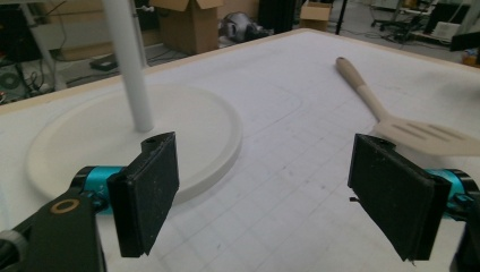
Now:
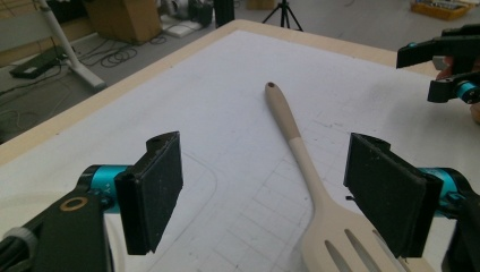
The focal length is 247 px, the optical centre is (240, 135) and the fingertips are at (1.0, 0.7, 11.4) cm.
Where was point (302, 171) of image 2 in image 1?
[368, 104]
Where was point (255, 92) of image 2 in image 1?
[326, 64]
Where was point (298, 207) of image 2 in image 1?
[365, 121]
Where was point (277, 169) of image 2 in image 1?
[348, 102]
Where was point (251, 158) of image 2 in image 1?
[327, 94]
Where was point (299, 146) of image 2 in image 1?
[366, 90]
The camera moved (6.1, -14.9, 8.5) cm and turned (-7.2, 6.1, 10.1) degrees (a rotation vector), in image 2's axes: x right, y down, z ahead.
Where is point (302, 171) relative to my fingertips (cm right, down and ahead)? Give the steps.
In image 1: (368, 104)
Lens distortion: small
With the camera's turn undone = (368, 104) rotated by (7.2, -6.1, -10.1) degrees = (330, 55)
Parallax in y = 55 - 171 = -116 px
Pixels from centre = 55 - 135 = -80 px
Depth = (focal length × move down - pixels from centre × move ahead) / parallax = (247 × (-14.9) - (-80) × 8.5) / (-116) = (-3680.3 - (-680)) / (-116) = -3000.3 / (-116) = 25.9 cm
Right of the camera = (x - centre x) × depth / focal length = (302 - 240) × 25.9 / 247 = 6.5 cm
Down from the camera = (y - centre y) × depth / focal length = (171 - 135) × 25.9 / 247 = 3.8 cm
Offset = (right, down, depth) - fingertips = (6.5, 3.8, 25.9) - (1.0, 0.7, 11.4) = (5.5, 3.1, 14.5) cm
If I closed now, would that point be between the fingertips? no
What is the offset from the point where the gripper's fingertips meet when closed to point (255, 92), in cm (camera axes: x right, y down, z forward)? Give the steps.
In image 1: (326, 64)
Lens distortion: small
With the camera's turn undone = (326, 64) rotated by (7.2, -6.1, -10.1) degrees = (284, 19)
Parallax in y = 19 - 92 = -73 px
Pixels from centre = 19 - 135 = -116 px
Depth = (focal length × move down - pixels from centre × move ahead) / parallax = (247 × (-14.9) - (-116) × 8.5) / (-73) = (-3680.3 - (-986)) / (-73) = -2694.3 / (-73) = 36.9 cm
Right of the camera = (x - centre x) × depth / focal length = (255 - 240) × 36.9 / 247 = 2.2 cm
Down from the camera = (y - centre y) × depth / focal length = (92 - 135) × 36.9 / 247 = -6.4 cm
Offset = (right, down, depth) - fingertips = (2.2, -6.4, 36.9) - (1.0, 0.7, 11.4) = (1.2, -7.1, 25.5) cm
If I closed now, would that point be between the fingertips? no
